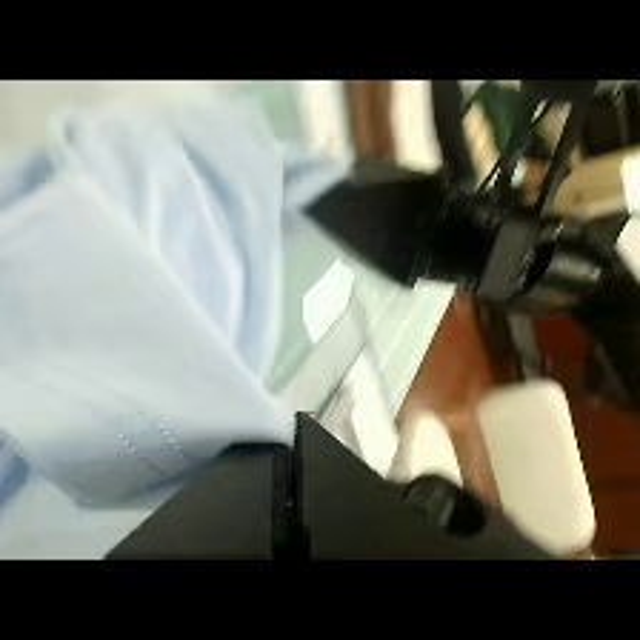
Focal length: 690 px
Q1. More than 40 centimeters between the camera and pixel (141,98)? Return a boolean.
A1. true

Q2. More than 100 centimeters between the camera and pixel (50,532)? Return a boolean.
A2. false

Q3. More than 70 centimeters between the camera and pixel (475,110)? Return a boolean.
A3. true

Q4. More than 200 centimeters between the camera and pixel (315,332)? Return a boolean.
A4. false

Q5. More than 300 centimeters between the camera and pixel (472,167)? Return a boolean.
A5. false

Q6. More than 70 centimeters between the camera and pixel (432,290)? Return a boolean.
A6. true

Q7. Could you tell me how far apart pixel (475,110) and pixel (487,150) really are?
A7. Roughly 9.6 centimeters.

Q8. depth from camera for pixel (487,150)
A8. Depth: 157.3 centimeters.

